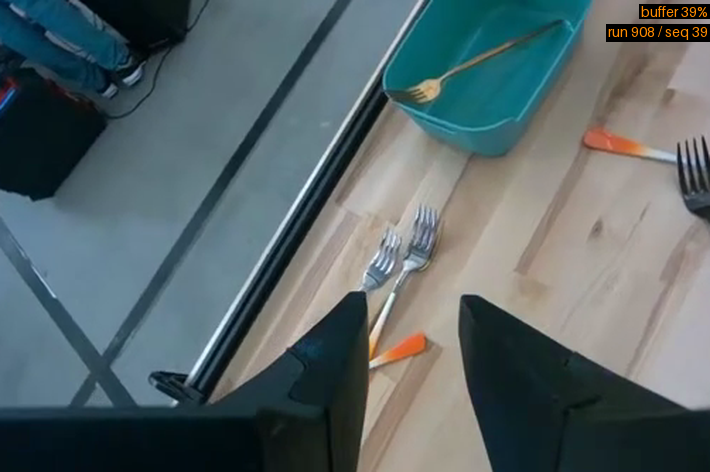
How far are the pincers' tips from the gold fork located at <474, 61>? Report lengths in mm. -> about 425 millimetres
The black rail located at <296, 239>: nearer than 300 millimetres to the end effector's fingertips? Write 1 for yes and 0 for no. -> 0
